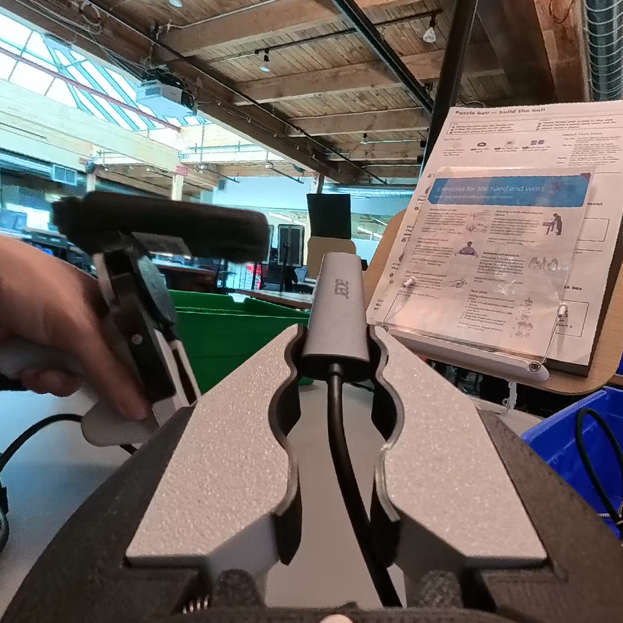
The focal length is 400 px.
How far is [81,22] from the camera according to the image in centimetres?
499.7

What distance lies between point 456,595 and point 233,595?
3.2 cm

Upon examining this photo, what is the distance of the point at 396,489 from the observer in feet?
0.226

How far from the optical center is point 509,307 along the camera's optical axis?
0.488m

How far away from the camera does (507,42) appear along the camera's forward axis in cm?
312.1

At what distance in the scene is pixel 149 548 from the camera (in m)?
0.061

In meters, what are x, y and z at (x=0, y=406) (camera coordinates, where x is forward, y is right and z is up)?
(0.370, -0.279, -0.091)

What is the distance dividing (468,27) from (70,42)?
17.895 ft

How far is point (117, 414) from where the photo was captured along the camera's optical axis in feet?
0.771

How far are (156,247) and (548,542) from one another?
27.5 centimetres

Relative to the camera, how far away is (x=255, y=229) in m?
0.267

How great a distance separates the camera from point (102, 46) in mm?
5158

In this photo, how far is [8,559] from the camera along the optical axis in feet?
0.627

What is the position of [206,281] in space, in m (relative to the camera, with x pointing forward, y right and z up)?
(4.084, -1.015, 0.231)

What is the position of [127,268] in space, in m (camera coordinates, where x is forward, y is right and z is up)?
(0.245, -0.106, 0.021)
